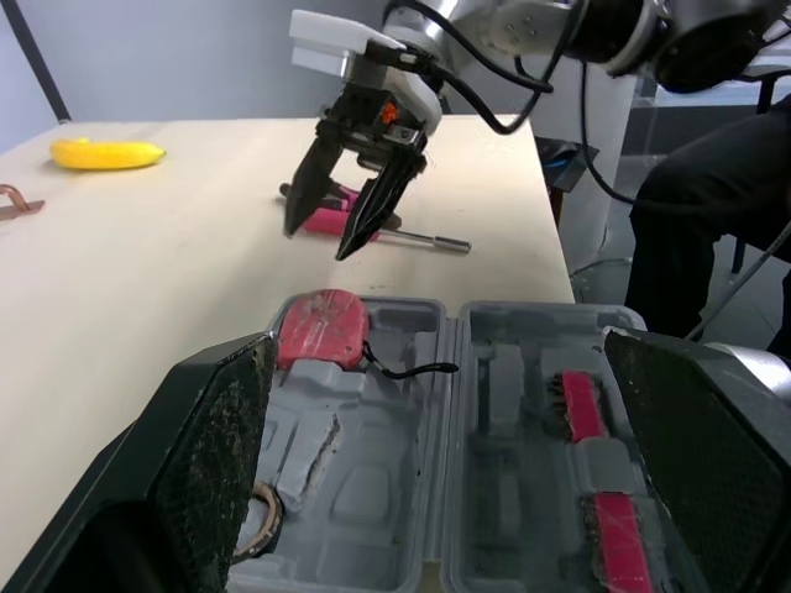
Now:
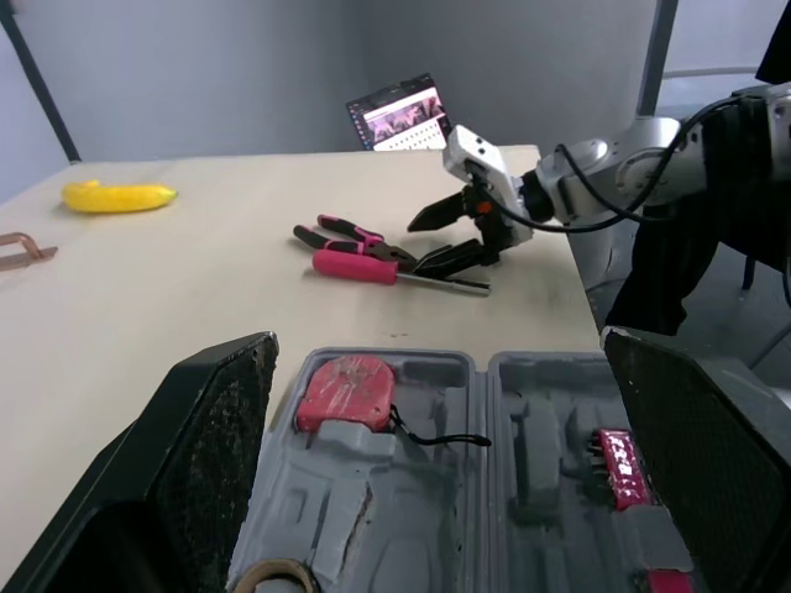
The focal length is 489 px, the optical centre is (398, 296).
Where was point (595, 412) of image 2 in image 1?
[560, 356]
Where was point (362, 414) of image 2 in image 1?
[334, 354]
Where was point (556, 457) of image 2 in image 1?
[518, 396]
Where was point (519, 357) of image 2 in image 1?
[492, 306]
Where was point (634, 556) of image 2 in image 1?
[583, 481]
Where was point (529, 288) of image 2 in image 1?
[508, 246]
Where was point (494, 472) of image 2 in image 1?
[458, 408]
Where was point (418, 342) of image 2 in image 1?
[395, 293]
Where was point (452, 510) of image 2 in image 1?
[415, 441]
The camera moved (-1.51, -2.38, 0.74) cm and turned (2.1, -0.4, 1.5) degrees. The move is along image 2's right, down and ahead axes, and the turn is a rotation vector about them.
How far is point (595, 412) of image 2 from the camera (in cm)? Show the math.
In image 1: (560, 356)
Lens distortion: small
With the camera's turn undone = (560, 356) rotated by (-2.1, 0.4, -1.5) degrees = (566, 370)
Shift in y = 370 - 412 = -42 px
Pixels from centre = 370 - 296 = 74 px
Depth = (focal length * move down - pixels from centre * move ahead) / shift = (489 * (-2.38) - 74 * 0.74) / (-42) = (-1163.82 - 54.76) / (-42) = -1218.58 / (-42) = 29.0 cm
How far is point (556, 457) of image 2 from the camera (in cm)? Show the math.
In image 1: (518, 396)
Lens distortion: small
With the camera's turn undone = (518, 396) rotated by (-2.1, 0.4, -1.5) degrees = (525, 412)
Shift in y = 412 - 457 = -45 px
Pixels from centre = 412 - 296 = 116 px
Depth = (focal length * move down - pixels from centre * move ahead) / shift = (489 * (-2.38) - 116 * 0.74) / (-45) = (-1163.82 - 85.84) / (-45) = -1249.66 / (-45) = 27.8 cm
